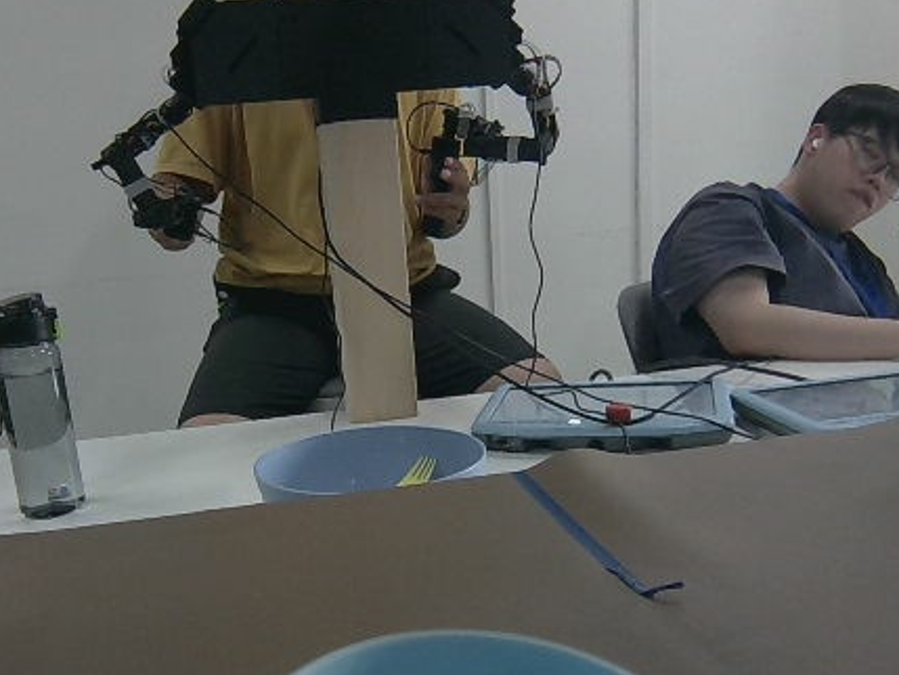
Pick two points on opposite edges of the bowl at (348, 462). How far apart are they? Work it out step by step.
True size ≈ 19.7 cm
Edges: (254, 473), (480, 443)
Apparent size = √((480 − 254)² + (473 − 443)²) = 228 px
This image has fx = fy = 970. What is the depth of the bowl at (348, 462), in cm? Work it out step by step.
Depth = focal length × true size / apparent size = 970 × 19.7 / 228 = 83.8 cm
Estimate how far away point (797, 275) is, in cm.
159.1
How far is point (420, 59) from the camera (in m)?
1.212
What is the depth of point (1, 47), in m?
2.258
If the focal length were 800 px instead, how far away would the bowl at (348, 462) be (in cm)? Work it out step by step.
Depth = focal length × true size / apparent size = 800 × 19.7 / 228 = 69.1 cm
